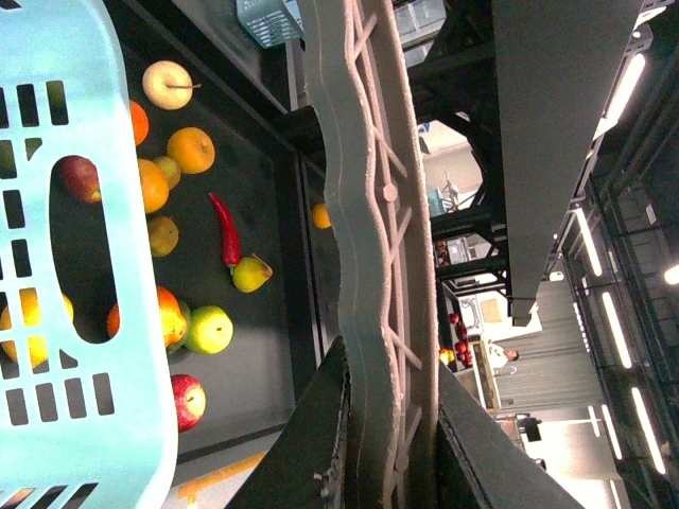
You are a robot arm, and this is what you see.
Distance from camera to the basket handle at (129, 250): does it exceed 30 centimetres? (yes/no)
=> No
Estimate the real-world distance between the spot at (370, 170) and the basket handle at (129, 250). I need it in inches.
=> Somewhere around 8.2 inches.
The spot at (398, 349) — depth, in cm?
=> Around 7.1 centimetres.
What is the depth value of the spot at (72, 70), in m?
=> 0.233 metres, roughly.
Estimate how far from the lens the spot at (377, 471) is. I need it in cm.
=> It's about 6.9 centimetres away.
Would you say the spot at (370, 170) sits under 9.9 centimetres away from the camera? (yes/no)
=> Yes
